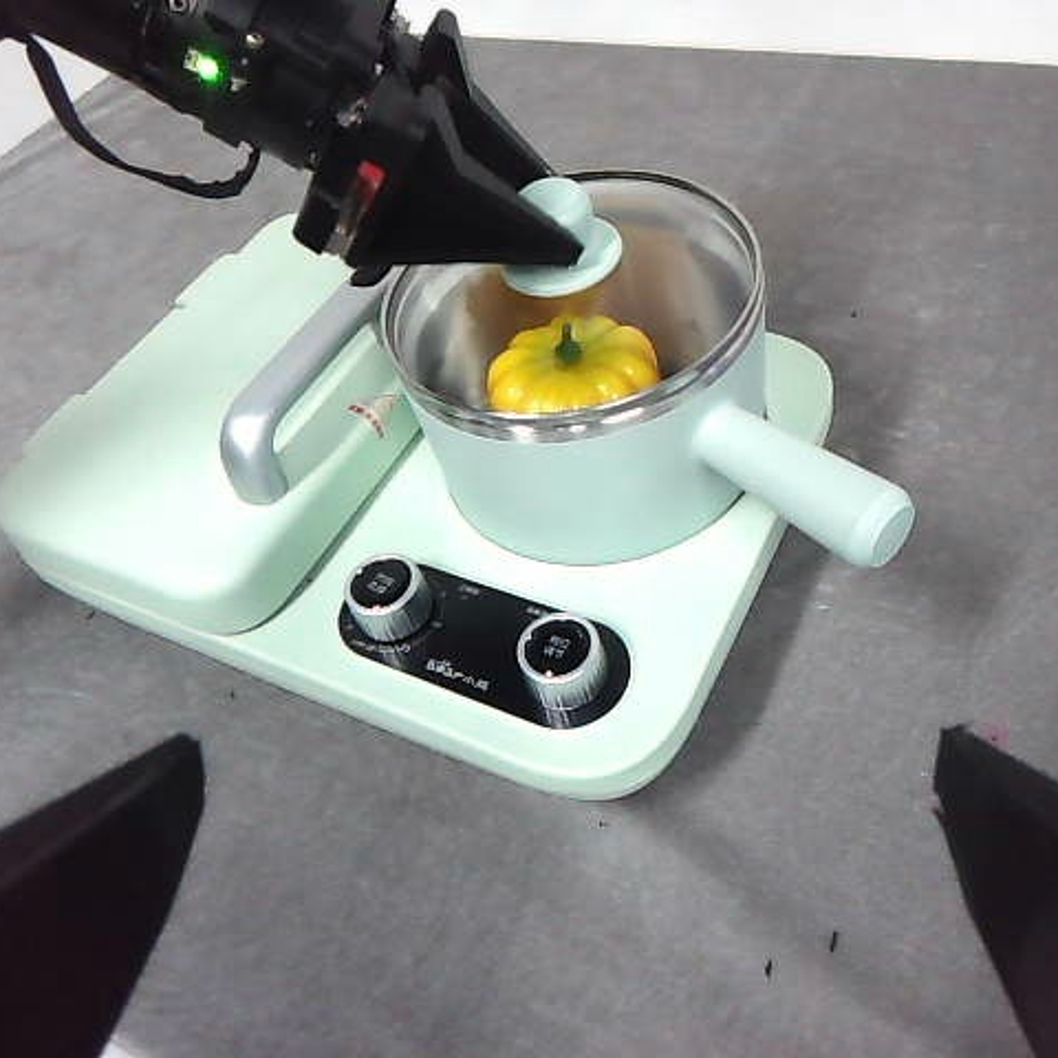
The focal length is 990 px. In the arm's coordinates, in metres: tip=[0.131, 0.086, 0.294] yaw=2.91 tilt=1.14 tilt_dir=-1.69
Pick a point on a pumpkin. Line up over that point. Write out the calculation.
Pumpkin: pixel (574, 366)
Going straight down, the gripper lands: below the picture
Gap right in the picture ~ -0.036 m
Gap up in the picture ~ 0.286 m
Picture right, in the arm's axes = (cos(yaw), sin(yaw)) = (cos(2.91), sin(2.91)) = (-0.973, 0.230)
Picture up, in the arm's axes = (-sin(yaw), cos(yaw)) = (-0.230, -0.973)
Move = gap right * picture right + gap up * picture up = -0.036 * (-0.973, 0.230) + 0.286 * (-0.230, -0.973) = (-0.031, -0.287) m
New position = tip + move = (0.131, 0.086) + (-0.031, -0.287) = (0.100, -0.201) m
Distance to move = sqrt((-0.031)**2 + (-0.287)**2) = 0.289 m
Lined up before the move (within 0.02 m)? 0.289 >= 0.02, so no
